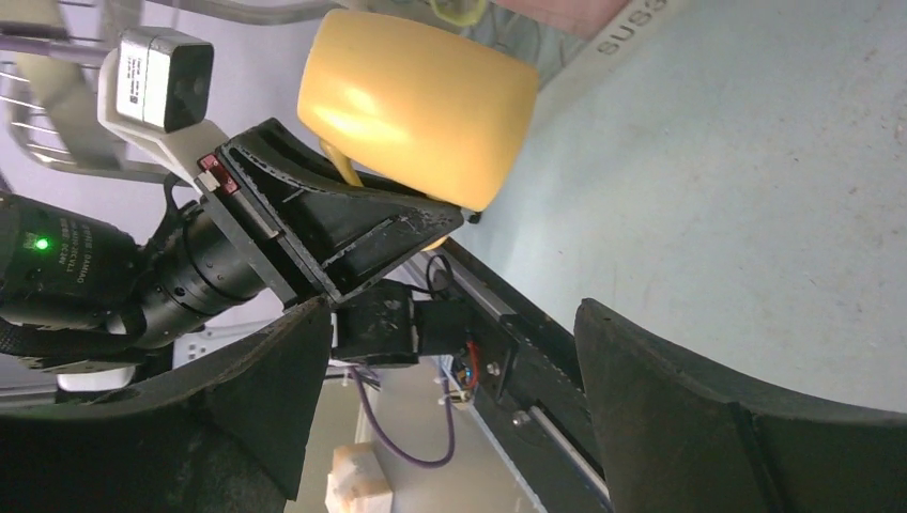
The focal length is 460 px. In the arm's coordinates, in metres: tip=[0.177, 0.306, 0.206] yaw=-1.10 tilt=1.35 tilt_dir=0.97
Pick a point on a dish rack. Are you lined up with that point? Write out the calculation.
Dish rack: pixel (48, 88)
Where the gripper would land if lowered straight down: (801, 312)
Gap right in the picture ≈ -0.197 m
Gap up in the picture ≈ 0.132 m
Picture right, in the arm's axes = (cos(yaw), sin(yaw)) = (cos(-1.10), sin(-1.10)) = (0.454, -0.891)
Picture up, in the arm's axes = (-sin(yaw), cos(yaw)) = (0.891, 0.454)
Move = gap right × picture right + gap up × picture up = -0.197 × (0.454, -0.891) + 0.132 × (0.891, 0.454) = (0.028, 0.235) m
Target = tip + move = (0.177, 0.306) + (0.028, 0.235) = (0.205, 0.541) m
Length of the move = √(0.028² + 0.235²) = 0.237 m
Lined up (within 0.02 m)? 0.237 ≥ 0.02, so no
